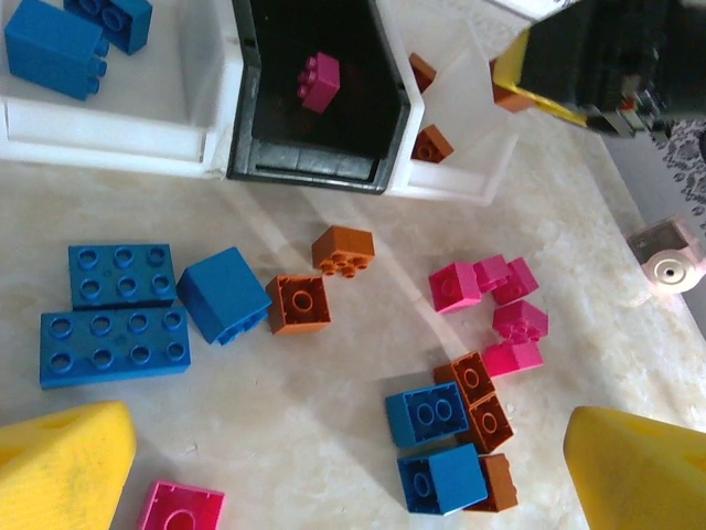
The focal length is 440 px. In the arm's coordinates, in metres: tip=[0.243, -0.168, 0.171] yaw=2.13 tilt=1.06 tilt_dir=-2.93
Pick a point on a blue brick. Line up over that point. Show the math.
Blue brick: at (86, 347)
Going straight down, the gripper lands at: (179, 471)
Error right in the image ≈ -0.054 m
Error up in the image ≈ 0.047 m
Image right, in the arm's axes = (cos(yaw), sin(yaw)) = (cos(2.13), sin(2.13)) = (-0.531, 0.848)
Image up, in the arm's axes = (-sin(yaw), cos(yaw)) = (-0.848, -0.531)
Move = error right * image right + error up * image up = -0.054 * (-0.531, 0.848) + 0.047 * (-0.848, -0.531) = (-0.011, -0.071) m
New position = tip + move = (0.243, -0.168) + (-0.011, -0.071) = (0.232, -0.239) m
Length of the move = sqrt((-0.011)^2 + (-0.071)^2) = 0.072 m
Lined up to begin with (within 0.02 m)? 0.072 >= 0.02, so no
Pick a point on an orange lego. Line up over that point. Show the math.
Orange lego: at (344, 248)
Going straight down, the gripper lands at: (179, 471)
Error right in the image ≈ 0.072 m
Error up in the image ≈ 0.132 m
Image right, in the arm's axes = (cos(yaw), sin(yaw)) = (cos(2.13), sin(2.13)) = (-0.531, 0.848)
Image up, in the arm's axes = (-sin(yaw), cos(yaw)) = (-0.848, -0.531)
Move = error right * image right + error up * image up = 0.072 * (-0.531, 0.848) + 0.132 * (-0.848, -0.531) = (-0.150, -0.009) m
New position = tip + move = (0.243, -0.168) + (-0.150, -0.009) = (0.093, -0.177) m
Length of the move = sqrt((-0.150)^2 + (-0.009)^2) = 0.150 m
Lined up to begin with (within 0.02 m)? 0.150 >= 0.02, so no
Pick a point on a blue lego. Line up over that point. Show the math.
Blue lego: at (218, 289)
Going straight down, the gripper lands at: (179, 471)
Error right in the image ≈ -0.003 m
Error up in the image ≈ 0.084 m
Image right, in the arm's axes = (cos(yaw), sin(yaw)) = (cos(2.13), sin(2.13)) = (-0.531, 0.848)
Image up, in the arm's axes = (-sin(yaw), cos(yaw)) = (-0.848, -0.531)
Move = error right * image right + error up * image up = -0.003 * (-0.531, 0.848) + 0.084 * (-0.848, -0.531) = (-0.070, -0.047) m
New position = tip + move = (0.243, -0.168) + (-0.070, -0.047) = (0.173, -0.215) m
Length of the move = sqrt((-0.070)^2 + (-0.047)^2) = 0.084 m
Lined up to begin with (within 0.02 m)? 0.084 >= 0.02, so no
